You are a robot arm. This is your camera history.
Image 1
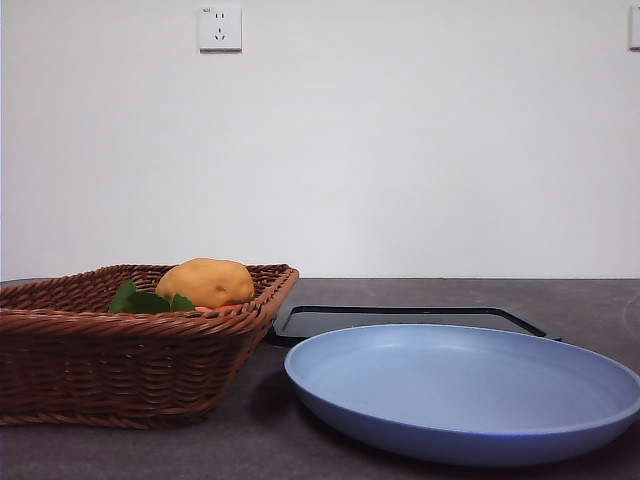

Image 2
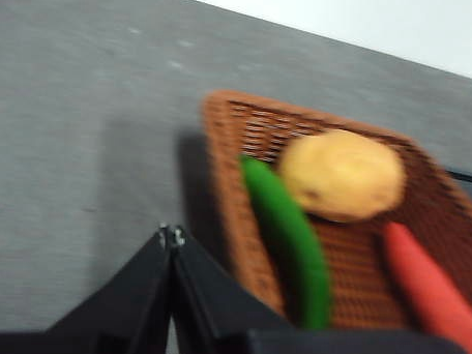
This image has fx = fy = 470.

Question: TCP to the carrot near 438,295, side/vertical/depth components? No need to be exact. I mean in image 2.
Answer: 16 centimeters to the right, 11 centimeters down, 12 centimeters forward.

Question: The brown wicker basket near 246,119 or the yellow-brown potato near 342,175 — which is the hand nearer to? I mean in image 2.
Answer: The yellow-brown potato.

